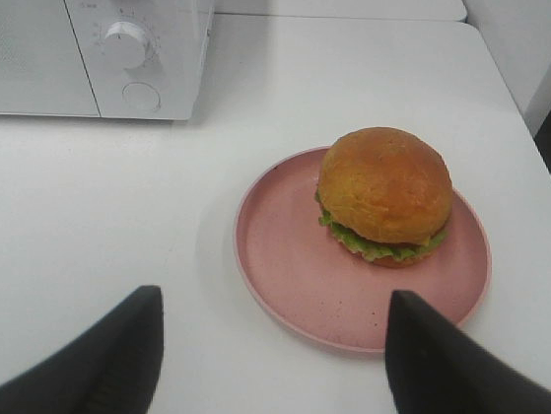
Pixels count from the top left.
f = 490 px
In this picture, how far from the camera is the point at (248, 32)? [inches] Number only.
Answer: 25.1
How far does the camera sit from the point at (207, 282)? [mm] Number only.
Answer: 410
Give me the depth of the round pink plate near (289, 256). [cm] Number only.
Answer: 40.6
